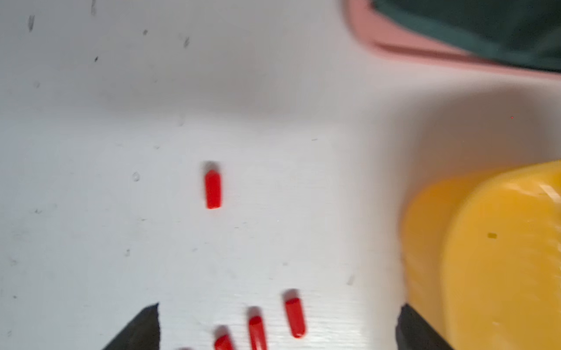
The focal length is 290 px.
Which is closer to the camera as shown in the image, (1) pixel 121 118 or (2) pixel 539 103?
(1) pixel 121 118

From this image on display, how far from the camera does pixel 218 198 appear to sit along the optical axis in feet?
0.67

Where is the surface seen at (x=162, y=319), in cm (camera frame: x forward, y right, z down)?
(20.7, -8.1, 9.2)

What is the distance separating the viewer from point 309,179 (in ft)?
0.70

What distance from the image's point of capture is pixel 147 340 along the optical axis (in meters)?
0.09

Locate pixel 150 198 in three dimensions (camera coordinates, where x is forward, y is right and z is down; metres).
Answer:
(0.200, -0.088, 0.014)

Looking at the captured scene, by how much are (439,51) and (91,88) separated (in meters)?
0.25

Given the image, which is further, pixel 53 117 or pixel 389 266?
pixel 389 266

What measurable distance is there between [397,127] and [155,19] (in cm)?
18.6

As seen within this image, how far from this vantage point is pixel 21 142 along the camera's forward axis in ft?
0.61

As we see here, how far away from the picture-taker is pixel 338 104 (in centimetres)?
21.1

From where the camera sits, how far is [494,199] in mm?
231

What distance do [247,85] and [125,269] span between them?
0.14 m

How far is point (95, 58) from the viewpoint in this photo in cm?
18.9

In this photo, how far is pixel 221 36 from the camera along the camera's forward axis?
0.20 meters

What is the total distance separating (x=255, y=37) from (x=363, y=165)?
0.12 meters

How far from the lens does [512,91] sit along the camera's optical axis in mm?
228

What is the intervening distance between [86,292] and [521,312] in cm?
32.5

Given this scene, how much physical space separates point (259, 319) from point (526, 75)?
0.879 feet

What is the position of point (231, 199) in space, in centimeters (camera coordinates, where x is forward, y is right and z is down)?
(20.7, -3.5, 1.6)
